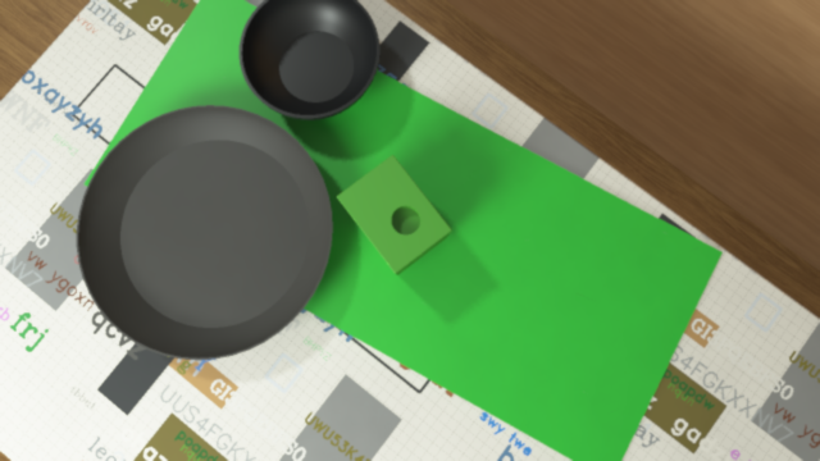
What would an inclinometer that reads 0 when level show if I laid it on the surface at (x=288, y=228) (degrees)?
0
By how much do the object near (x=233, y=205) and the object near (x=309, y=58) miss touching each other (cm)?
0.9
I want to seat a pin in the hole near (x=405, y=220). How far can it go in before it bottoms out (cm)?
0.9
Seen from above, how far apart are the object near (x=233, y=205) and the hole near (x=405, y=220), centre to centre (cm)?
16.2
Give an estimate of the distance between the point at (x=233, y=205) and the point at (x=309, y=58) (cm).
14.4
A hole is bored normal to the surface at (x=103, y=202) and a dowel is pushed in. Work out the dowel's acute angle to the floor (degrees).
47
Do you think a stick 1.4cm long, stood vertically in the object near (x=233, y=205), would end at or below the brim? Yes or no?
yes
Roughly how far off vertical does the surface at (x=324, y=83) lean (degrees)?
90
